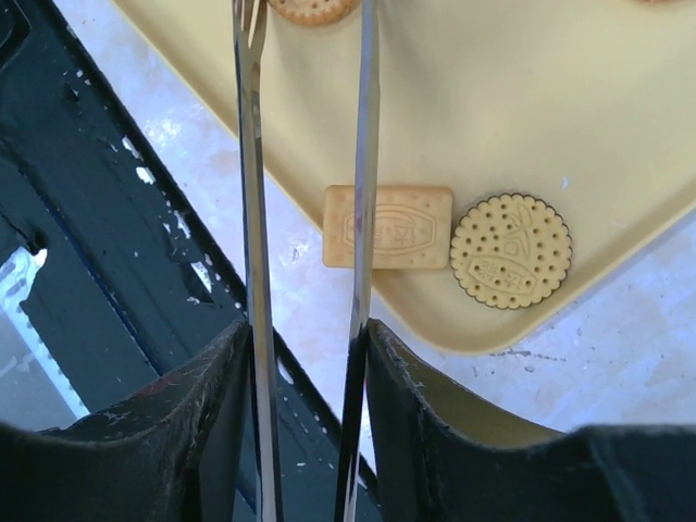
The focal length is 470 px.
(1) Point (691, 440): more than 2 centimeters from the lens or not? Yes or no?
Solution: Yes
(2) How far from the camera would you say point (662, 87) is?
Solution: 19.2 centimeters
(3) How far away does point (633, 340) sit from the point where this was shot?
Solution: 21.0 centimeters
